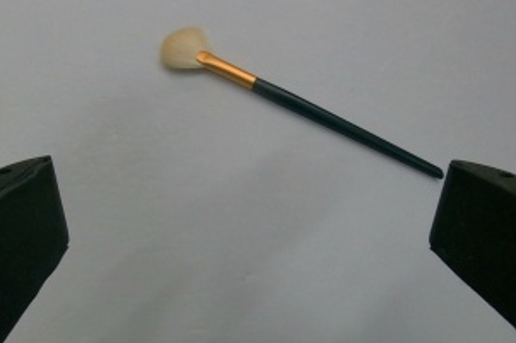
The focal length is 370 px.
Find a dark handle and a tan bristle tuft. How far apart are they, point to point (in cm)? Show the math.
Dark handle: pixel (265, 89), depth ~ 19.9 cm
Tan bristle tuft: pixel (185, 41), depth ~ 20.9 cm
Difference across the image ~ 5.4 cm
Depth difference = 20.9 - 19.9 = 1.0 cm
Straight-line distance = sqrt(difference across the image**2 + depth difference**2) = sqrt(5.4**2 + 1.0**2) = 5.5 cm
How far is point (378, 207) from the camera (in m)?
0.18
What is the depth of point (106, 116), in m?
0.19
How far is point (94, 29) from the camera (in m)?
0.21
